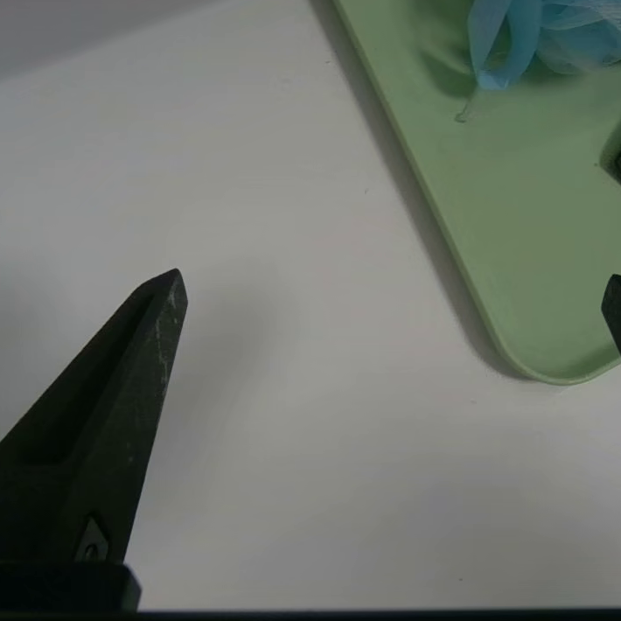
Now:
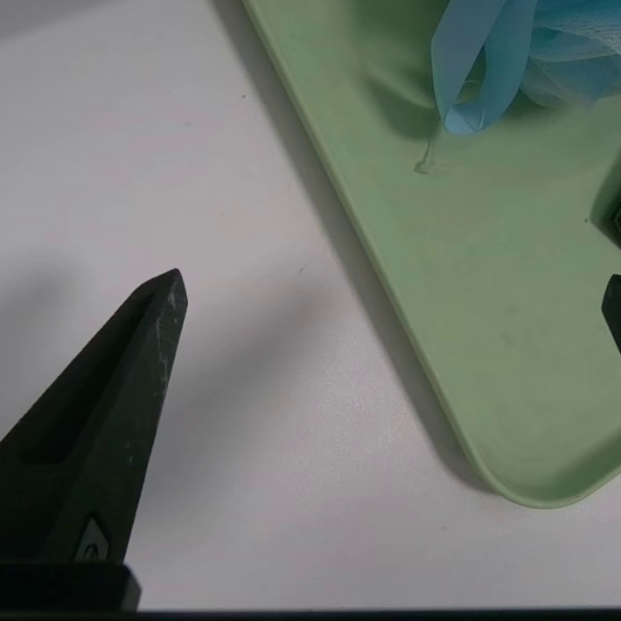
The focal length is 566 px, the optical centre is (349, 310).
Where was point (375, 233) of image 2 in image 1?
[424, 167]
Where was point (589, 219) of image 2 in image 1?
[597, 164]
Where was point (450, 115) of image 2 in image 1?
[483, 75]
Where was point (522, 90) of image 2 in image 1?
[539, 56]
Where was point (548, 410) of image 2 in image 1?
[562, 313]
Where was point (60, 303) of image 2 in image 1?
[191, 207]
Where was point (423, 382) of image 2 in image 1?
[460, 285]
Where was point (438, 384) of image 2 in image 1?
[471, 282]
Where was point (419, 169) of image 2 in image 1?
[459, 118]
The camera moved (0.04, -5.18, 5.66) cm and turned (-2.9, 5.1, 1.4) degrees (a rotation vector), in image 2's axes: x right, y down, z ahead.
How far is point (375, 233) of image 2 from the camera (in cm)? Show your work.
In image 1: (424, 167)
Lens distortion: small
Corrected for the turn = (424, 167) rotated by (2.9, -5.1, -1.4) degrees = (370, 136)
Parallax in y = 136 − 233 = -97 px
Pixels from centre = 136 − 310 = -174 px
Depth = (focal length × move down − pixels from centre × move ahead) / parallax = (566 × (-5.18) − (-174) × 5.66) / (-97) = (-2931.88 − (-984.84)) / (-97) = -1947.04 / (-97) = 20.1 cm
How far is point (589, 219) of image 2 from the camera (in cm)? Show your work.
In image 1: (597, 164)
Lens distortion: small
Corrected for the turn = (597, 164) rotated by (2.9, -5.1, -1.4) degrees = (538, 133)
Parallax in y = 133 − 219 = -86 px
Pixels from centre = 133 − 310 = -177 px
Depth = (focal length × move down − pixels from centre × move ahead) / parallax = (566 × (-5.18) − (-177) × 5.66) / (-86) = (-2931.88 − (-1001.82)) / (-86) = -1930.06 / (-86) = 22.4 cm
